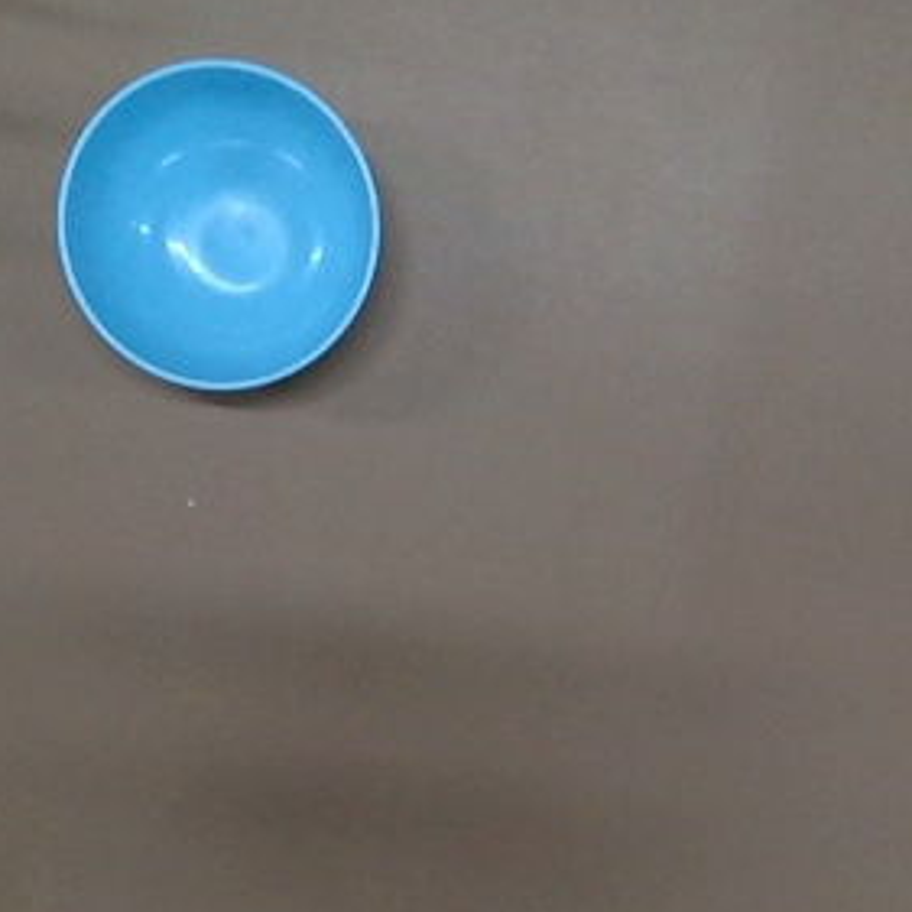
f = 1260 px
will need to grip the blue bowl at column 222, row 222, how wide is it Approximately 13.3 cm
